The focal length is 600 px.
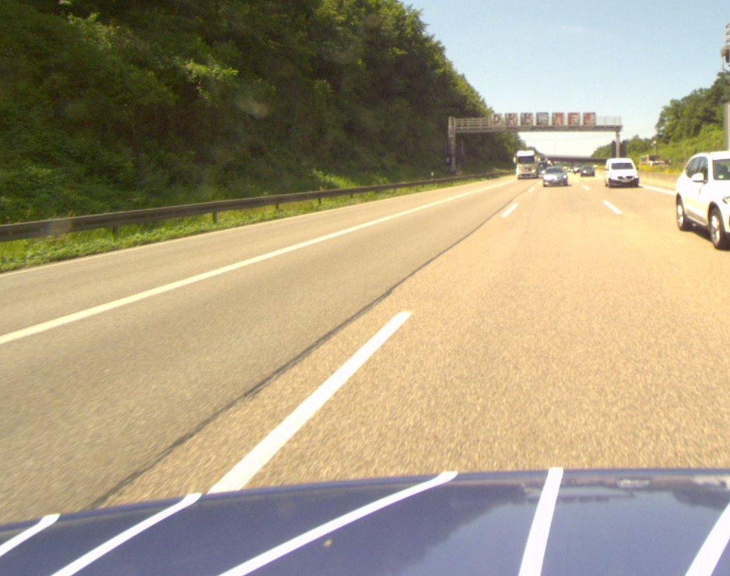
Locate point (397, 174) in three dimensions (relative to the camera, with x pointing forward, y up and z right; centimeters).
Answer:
(5215, 939, 274)

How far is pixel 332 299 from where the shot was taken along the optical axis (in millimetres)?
8588

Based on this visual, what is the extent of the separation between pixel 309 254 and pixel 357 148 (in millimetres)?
36700

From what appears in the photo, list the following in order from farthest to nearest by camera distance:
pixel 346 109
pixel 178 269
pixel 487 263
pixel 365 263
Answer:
1. pixel 346 109
2. pixel 178 269
3. pixel 365 263
4. pixel 487 263

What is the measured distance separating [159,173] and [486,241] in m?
16.4

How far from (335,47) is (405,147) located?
21.4m

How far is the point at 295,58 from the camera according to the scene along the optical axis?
43763mm

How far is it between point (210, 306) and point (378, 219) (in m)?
12.2

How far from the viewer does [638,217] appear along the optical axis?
15621mm

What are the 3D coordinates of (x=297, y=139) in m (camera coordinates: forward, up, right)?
(42.70, 9.96, -4.27)

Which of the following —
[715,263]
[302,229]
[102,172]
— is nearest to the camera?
[715,263]

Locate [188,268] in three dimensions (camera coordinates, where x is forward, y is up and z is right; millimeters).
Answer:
(12382, 450, -2916)

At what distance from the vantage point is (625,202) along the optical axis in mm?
21783

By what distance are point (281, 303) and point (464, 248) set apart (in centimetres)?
478

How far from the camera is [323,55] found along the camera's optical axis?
50260 millimetres

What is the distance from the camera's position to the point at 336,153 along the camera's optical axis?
45403 mm

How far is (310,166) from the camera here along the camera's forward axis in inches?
1594

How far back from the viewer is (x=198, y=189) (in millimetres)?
27166

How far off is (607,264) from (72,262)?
10383mm

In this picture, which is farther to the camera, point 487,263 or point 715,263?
point 487,263

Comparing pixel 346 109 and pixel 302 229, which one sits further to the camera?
pixel 346 109

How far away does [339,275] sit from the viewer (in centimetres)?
1043

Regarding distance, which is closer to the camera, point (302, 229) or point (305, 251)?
point (305, 251)
